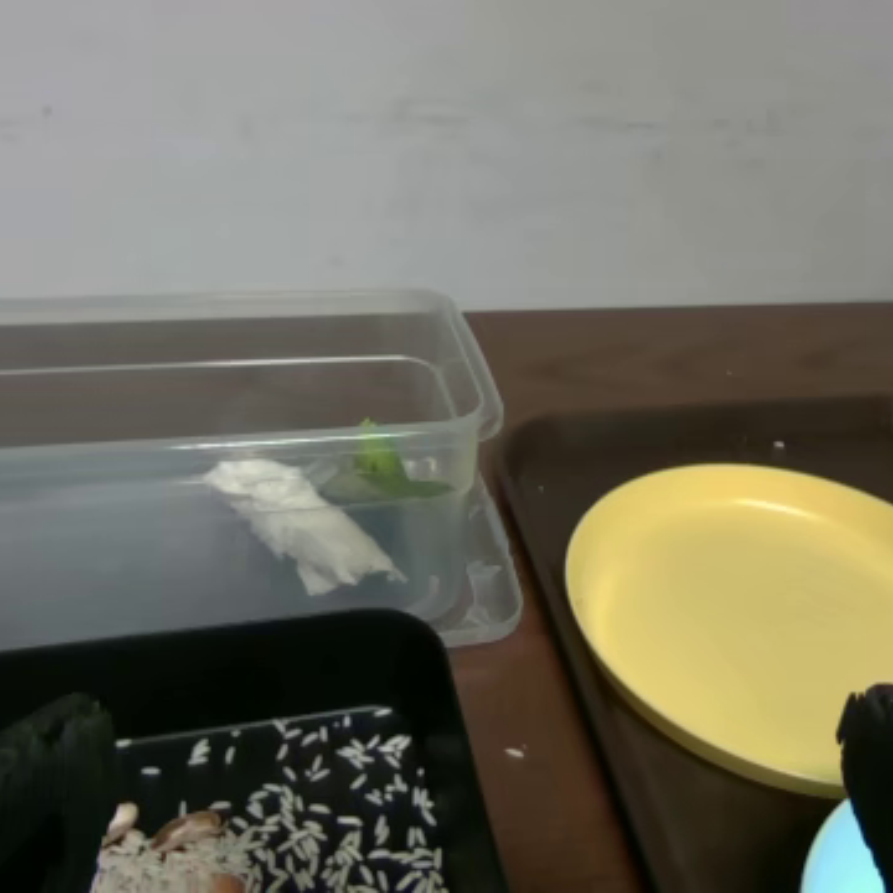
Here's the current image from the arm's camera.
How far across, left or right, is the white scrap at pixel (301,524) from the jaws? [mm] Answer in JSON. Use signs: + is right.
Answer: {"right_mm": -62}
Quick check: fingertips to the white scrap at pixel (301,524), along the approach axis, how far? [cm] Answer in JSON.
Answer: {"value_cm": 17.6}
